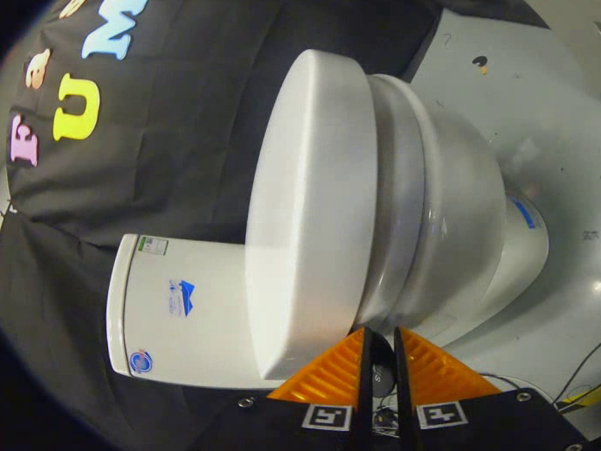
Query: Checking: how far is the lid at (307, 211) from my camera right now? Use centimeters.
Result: around 11.9 cm
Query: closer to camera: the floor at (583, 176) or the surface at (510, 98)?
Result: the floor at (583, 176)
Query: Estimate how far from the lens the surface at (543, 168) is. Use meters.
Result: around 0.322 m
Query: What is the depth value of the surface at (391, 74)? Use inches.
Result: around 34.7 in
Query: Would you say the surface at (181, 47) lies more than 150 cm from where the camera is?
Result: no
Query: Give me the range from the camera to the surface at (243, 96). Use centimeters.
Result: around 91.4 cm
